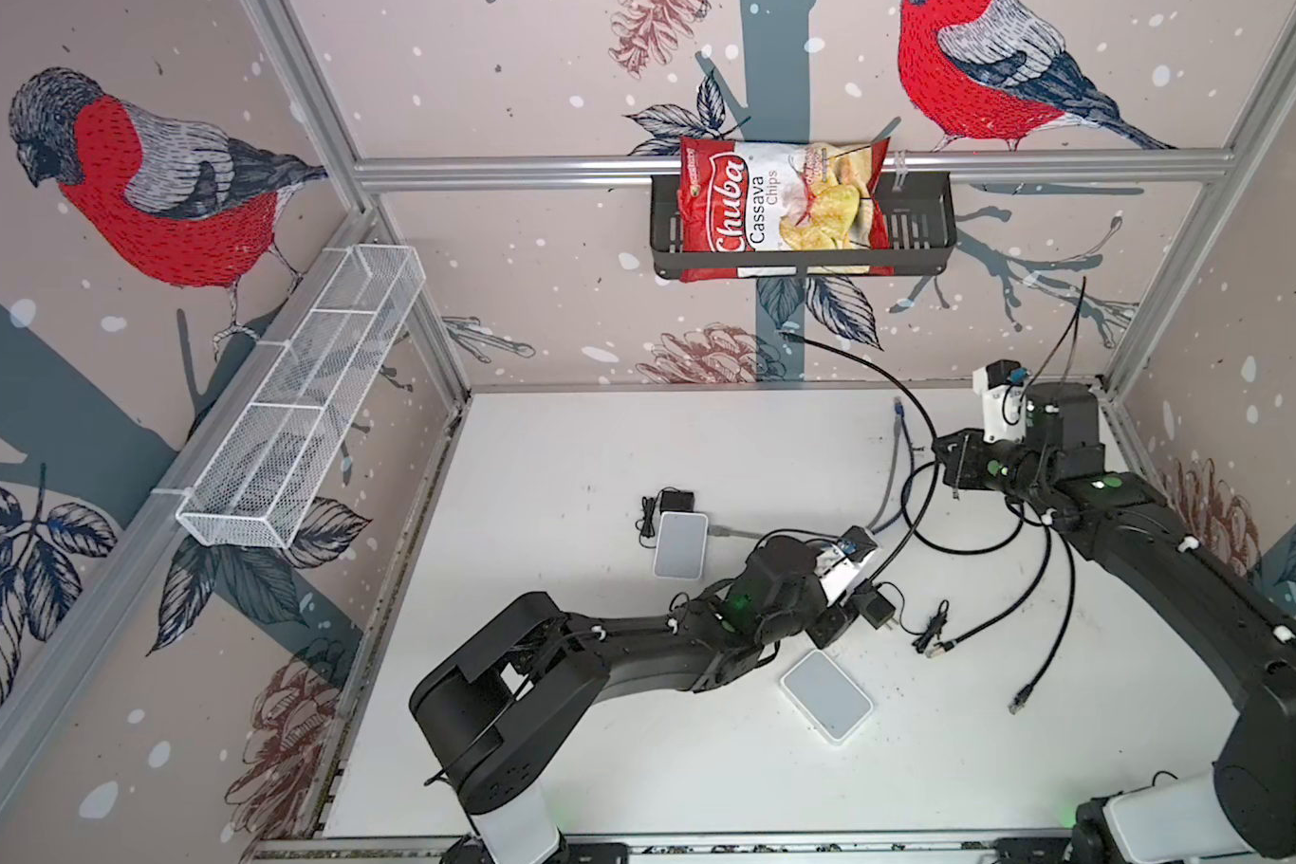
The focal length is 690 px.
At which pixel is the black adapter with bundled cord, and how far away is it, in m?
(669, 500), 1.051 m
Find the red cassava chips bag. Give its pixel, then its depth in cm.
(735, 194), 90.7 cm
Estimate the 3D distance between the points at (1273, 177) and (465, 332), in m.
1.253
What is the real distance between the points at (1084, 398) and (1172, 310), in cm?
64.1
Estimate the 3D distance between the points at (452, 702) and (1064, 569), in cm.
84.4
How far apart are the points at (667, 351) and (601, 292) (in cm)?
15.9
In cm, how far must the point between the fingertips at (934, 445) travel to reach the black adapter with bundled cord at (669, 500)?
40.9
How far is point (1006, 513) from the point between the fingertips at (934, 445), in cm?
13.5
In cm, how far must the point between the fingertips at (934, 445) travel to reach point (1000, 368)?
14.0
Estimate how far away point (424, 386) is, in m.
1.200
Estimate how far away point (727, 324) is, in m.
1.214
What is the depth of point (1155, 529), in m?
0.570
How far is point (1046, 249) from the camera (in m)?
1.101
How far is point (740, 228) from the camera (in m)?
0.911
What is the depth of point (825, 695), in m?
0.865
